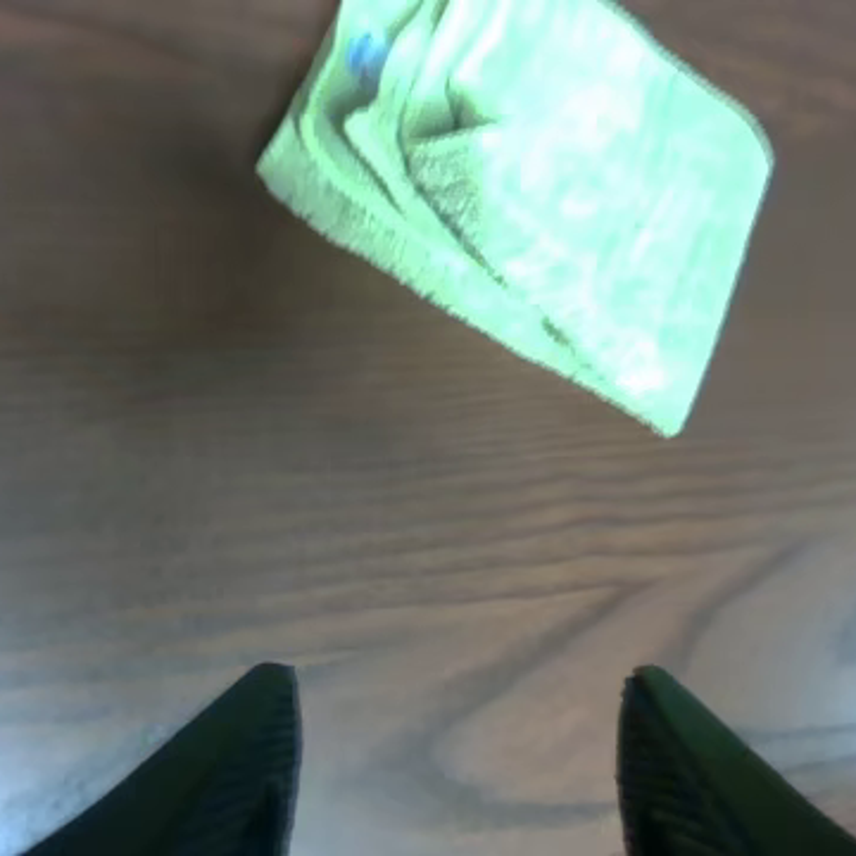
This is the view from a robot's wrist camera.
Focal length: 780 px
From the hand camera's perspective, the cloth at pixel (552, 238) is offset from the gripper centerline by 1.9 cm up.
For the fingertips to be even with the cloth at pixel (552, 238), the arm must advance 17.1 cm.
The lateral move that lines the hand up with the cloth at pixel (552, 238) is 3.2 cm right.
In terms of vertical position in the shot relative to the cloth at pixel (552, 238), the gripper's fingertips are further down.
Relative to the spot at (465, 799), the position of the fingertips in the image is higher.
